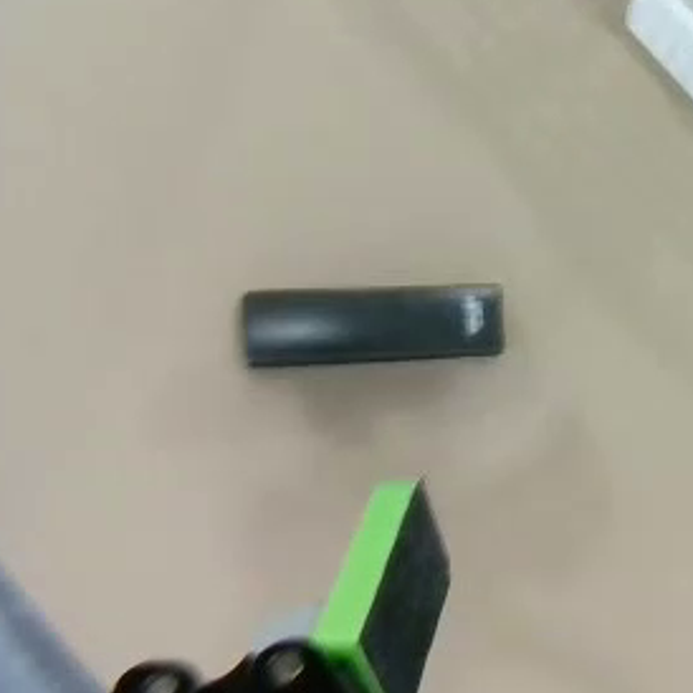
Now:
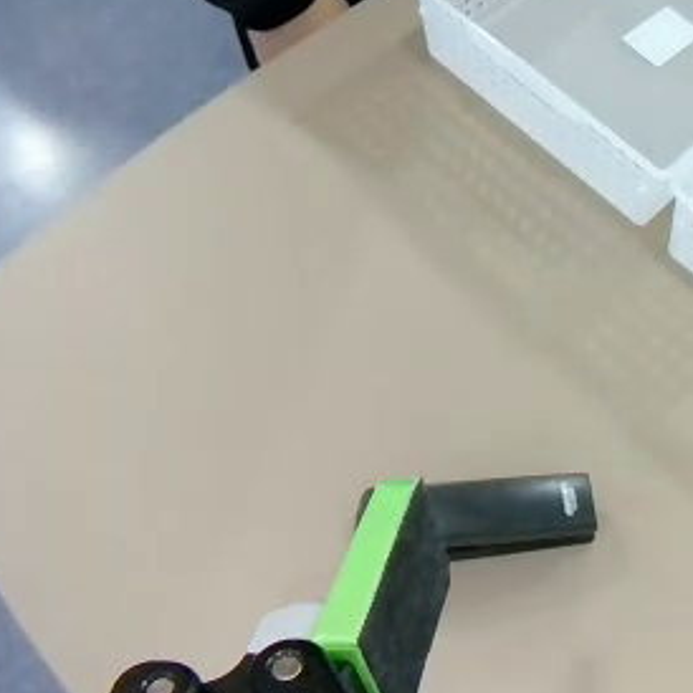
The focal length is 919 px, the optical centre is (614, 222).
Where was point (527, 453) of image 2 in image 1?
[438, 250]
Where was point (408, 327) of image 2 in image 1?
[314, 90]
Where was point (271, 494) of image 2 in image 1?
[150, 280]
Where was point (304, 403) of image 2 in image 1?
[191, 175]
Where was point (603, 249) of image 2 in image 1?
[549, 12]
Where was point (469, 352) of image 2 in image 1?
[380, 124]
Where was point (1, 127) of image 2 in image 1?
out of view
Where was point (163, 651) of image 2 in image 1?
[34, 452]
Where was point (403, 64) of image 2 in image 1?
out of view
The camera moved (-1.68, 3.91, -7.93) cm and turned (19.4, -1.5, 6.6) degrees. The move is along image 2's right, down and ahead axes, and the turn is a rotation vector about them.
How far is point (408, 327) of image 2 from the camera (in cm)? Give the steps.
Match in image 1: (314, 90)
Lens distortion: too large to triangulate
Depth: about 50.6 cm
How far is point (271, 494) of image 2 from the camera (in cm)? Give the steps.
Match in image 1: (150, 280)
Lens distortion: too large to triangulate
Depth: about 44.5 cm
